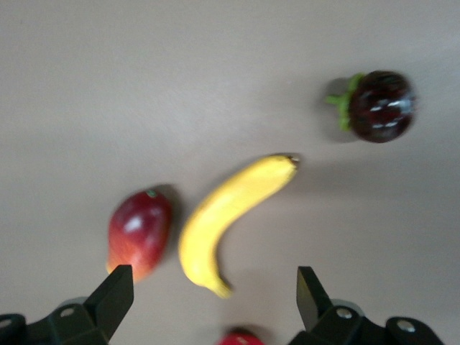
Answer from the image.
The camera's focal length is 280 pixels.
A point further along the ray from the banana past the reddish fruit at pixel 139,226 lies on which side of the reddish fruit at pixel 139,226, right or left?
left
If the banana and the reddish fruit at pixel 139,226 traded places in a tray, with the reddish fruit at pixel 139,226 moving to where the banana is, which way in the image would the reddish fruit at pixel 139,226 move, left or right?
right
